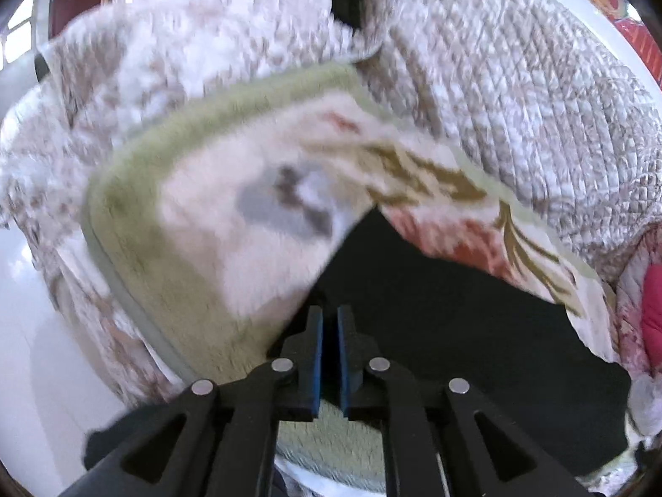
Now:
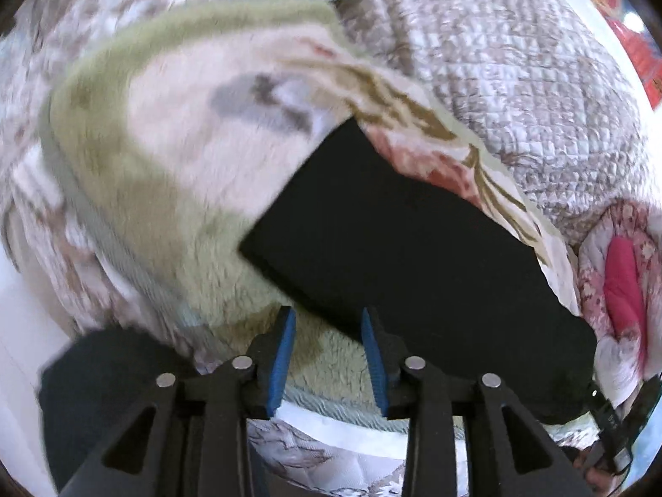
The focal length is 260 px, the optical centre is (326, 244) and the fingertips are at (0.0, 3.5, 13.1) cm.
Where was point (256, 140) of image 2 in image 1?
[281, 247]
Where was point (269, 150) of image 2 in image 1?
[292, 258]
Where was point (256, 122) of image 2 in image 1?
[280, 227]
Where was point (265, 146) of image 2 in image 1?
[289, 254]
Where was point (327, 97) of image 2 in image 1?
[348, 188]
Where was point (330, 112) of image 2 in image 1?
[351, 205]
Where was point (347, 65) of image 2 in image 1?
[368, 142]
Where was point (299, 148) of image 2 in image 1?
[321, 253]
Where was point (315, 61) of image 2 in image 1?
[338, 141]
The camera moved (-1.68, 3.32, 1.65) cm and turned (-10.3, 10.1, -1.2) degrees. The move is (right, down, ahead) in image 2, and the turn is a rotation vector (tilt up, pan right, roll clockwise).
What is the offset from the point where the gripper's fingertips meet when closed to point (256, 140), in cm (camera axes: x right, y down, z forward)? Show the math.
In image 1: (281, 247)
Lens distortion: too large to triangulate
Estimated depth ≈ 13.8 cm
Right of the camera ≈ -4.0 cm
Down from the camera ≈ -6.0 cm
From the fingertips = (right, down, depth) − fingertips = (-4.0, -6.0, 13.8) − (0.0, 3.5, 13.1) = (-4.0, -9.5, 0.7) cm
Between the fingers? no
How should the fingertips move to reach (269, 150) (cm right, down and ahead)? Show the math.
In image 1: (292, 258)
Lens distortion: too large to triangulate
Estimated depth ≈ 13.9 cm
Right of the camera ≈ -3.3 cm
Down from the camera ≈ -5.4 cm
From the fingertips = (right, down, depth) − fingertips = (-3.3, -5.4, 13.9) − (0.0, 3.5, 13.1) = (-3.3, -8.9, 0.8) cm
Between the fingers? no
